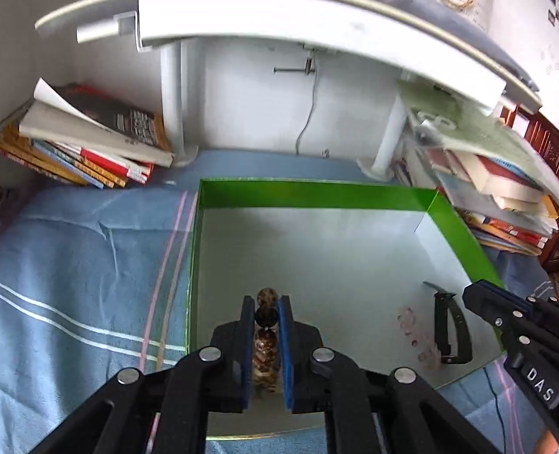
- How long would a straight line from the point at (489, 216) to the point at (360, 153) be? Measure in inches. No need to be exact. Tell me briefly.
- About 11 inches, straight-line.
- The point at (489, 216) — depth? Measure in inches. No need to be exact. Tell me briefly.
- About 10 inches.
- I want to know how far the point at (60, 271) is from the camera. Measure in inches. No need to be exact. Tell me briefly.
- Approximately 8 inches.
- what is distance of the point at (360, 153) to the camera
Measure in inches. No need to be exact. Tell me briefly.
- Roughly 20 inches from the viewpoint.
